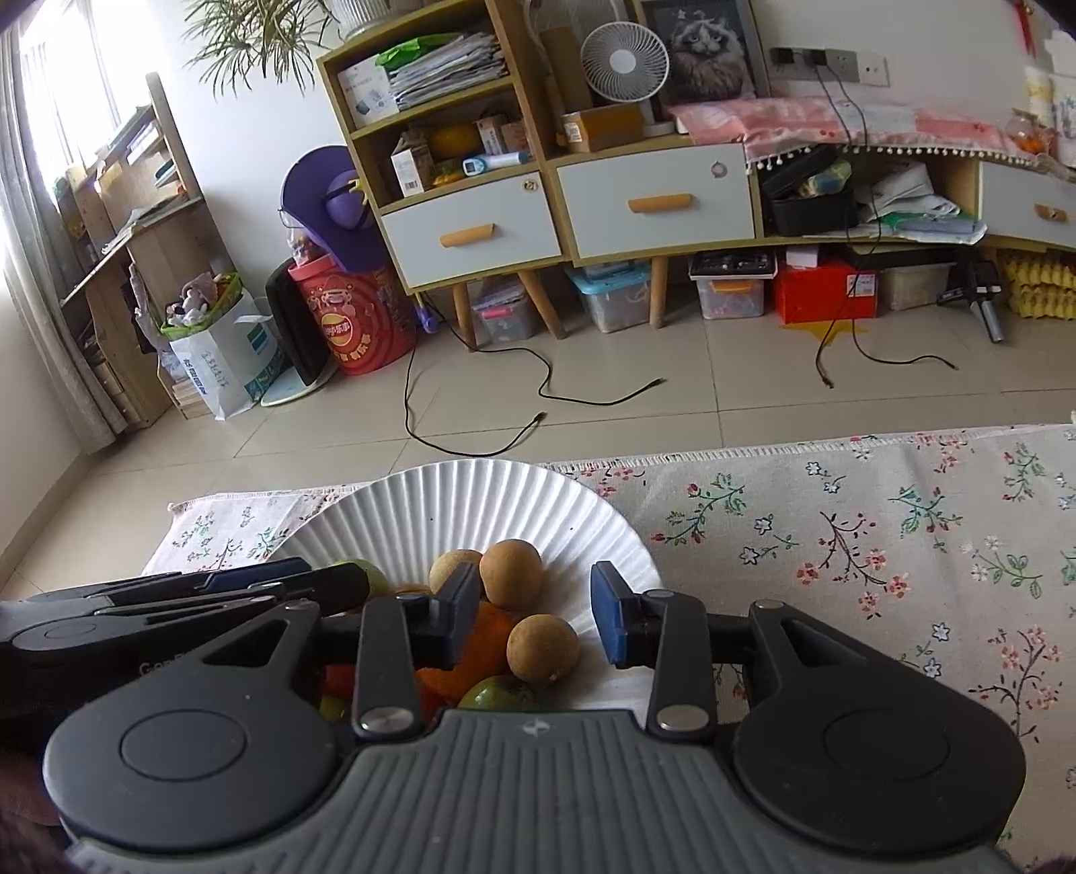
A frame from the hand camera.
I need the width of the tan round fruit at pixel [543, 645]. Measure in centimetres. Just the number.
2.5

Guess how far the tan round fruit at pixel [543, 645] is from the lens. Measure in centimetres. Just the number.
15.6

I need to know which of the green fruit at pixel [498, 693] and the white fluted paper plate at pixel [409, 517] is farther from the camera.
white fluted paper plate

